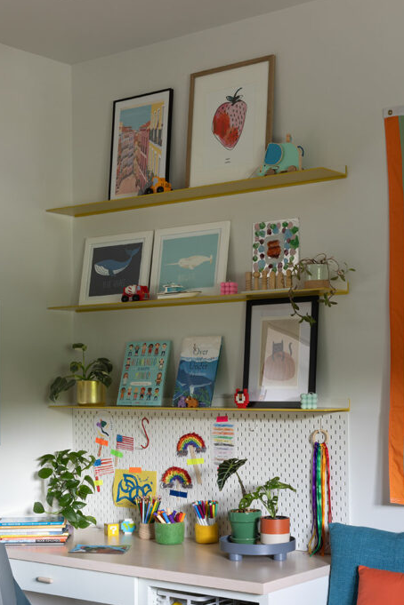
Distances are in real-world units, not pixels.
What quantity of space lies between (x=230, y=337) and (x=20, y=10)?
1.53 m

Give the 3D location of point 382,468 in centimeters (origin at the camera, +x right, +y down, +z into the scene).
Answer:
(65, 60, 332)

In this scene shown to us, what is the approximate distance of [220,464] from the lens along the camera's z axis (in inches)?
146

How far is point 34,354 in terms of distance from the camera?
421 centimetres

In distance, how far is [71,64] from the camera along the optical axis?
448 centimetres

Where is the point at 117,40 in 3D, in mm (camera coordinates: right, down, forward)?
(-361, -1125, 4147)

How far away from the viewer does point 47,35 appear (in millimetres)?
4091

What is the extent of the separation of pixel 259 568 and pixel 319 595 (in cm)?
23

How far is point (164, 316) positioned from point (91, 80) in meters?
1.18

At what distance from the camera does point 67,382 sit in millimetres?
4190

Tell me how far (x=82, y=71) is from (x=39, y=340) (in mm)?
1269

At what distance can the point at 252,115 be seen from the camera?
148 inches

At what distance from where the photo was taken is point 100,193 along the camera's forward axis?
4.33 metres

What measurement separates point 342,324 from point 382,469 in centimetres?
56

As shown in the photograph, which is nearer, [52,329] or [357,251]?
[357,251]

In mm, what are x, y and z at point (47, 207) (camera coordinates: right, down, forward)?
(-703, -430, 4338)

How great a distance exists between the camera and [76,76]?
4.47m

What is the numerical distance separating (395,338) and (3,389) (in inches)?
68.3

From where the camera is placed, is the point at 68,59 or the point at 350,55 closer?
the point at 350,55

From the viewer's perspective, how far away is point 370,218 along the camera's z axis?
136 inches

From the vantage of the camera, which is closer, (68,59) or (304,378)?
(304,378)
